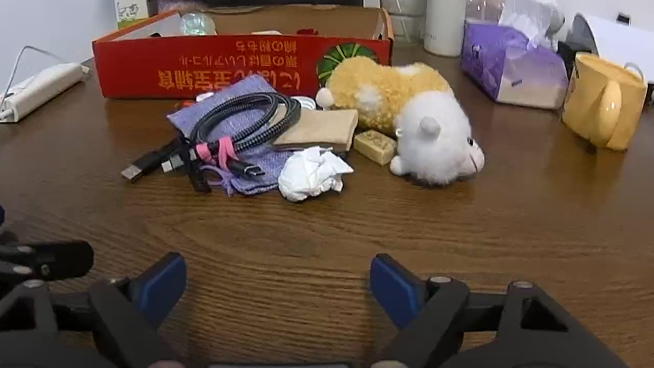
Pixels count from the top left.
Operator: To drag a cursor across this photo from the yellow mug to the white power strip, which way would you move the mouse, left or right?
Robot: left
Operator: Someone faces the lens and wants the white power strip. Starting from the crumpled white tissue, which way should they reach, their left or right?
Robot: right
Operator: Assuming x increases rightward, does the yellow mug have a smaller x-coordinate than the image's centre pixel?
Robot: no
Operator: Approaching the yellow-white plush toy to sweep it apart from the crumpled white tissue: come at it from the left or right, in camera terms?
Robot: left
